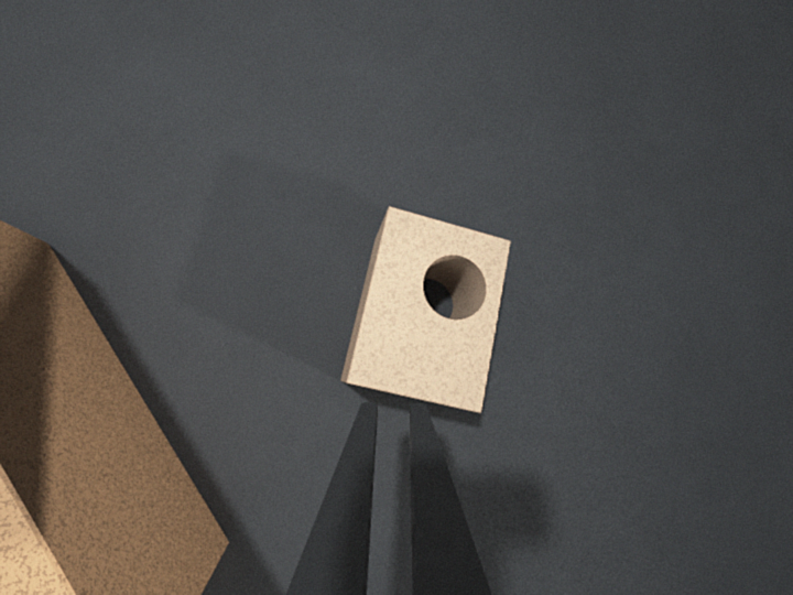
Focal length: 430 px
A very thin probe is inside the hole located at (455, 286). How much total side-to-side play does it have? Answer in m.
0.031
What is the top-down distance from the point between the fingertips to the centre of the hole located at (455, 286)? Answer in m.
0.063
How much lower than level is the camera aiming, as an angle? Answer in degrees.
76
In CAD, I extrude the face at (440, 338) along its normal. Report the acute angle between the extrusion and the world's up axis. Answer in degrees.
0
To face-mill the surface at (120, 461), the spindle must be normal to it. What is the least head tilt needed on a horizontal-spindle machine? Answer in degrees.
0
